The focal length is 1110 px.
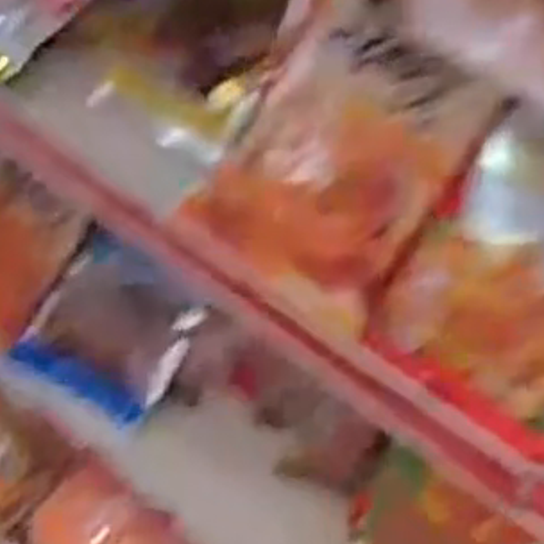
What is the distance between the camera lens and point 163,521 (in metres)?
1.035

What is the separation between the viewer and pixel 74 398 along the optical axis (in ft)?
3.938

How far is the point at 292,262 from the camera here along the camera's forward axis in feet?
2.493

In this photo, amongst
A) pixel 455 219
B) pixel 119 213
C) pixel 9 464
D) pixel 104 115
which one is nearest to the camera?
pixel 455 219

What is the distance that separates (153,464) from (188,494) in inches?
1.97

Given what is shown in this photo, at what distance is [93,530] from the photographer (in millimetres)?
1264

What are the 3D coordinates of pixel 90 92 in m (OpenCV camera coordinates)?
(-0.152, -0.151, 0.970)

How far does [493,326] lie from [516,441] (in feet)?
0.235

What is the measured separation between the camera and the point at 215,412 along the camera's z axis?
1.125m

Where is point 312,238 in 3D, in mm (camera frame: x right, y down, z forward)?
(28, -22, 764)

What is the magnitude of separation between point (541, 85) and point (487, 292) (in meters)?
0.236

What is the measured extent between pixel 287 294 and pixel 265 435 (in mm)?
376

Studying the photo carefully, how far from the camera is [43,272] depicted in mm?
1254

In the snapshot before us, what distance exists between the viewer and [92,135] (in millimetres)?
931

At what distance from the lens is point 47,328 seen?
121.4 cm

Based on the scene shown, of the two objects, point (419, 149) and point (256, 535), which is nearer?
point (419, 149)

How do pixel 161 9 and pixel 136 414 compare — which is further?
pixel 136 414

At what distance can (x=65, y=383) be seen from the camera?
120.8cm

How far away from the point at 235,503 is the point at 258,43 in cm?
46.9

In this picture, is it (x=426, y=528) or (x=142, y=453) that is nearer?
(x=426, y=528)

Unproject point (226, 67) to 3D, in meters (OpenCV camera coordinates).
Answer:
(-0.035, -0.160, 0.897)

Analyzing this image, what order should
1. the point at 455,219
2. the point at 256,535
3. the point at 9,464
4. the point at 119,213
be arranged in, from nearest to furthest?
the point at 455,219
the point at 119,213
the point at 256,535
the point at 9,464
